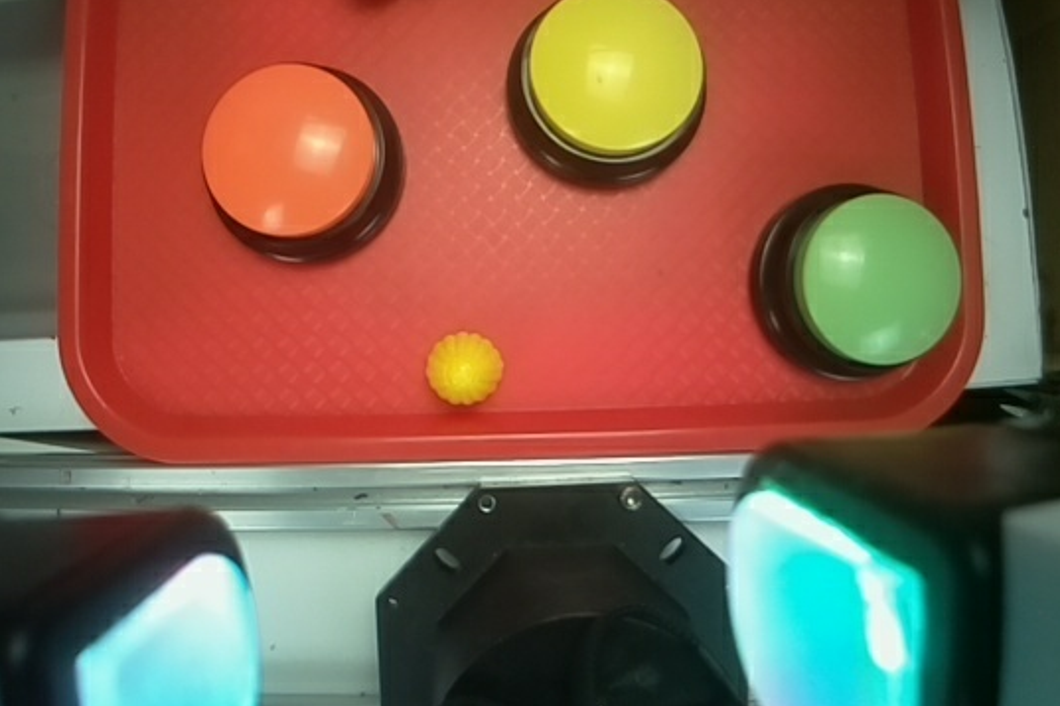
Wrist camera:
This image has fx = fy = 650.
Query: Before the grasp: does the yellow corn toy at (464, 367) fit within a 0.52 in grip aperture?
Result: No.
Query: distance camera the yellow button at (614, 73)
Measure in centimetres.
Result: Approximately 25.1 cm.
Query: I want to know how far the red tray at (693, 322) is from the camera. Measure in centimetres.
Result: Approximately 28.3 cm.
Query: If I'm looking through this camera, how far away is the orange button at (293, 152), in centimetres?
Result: Approximately 24.9 cm.
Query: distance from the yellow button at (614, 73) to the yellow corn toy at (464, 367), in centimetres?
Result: Approximately 12.9 cm.
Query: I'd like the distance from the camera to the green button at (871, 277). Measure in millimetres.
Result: Approximately 250 mm.
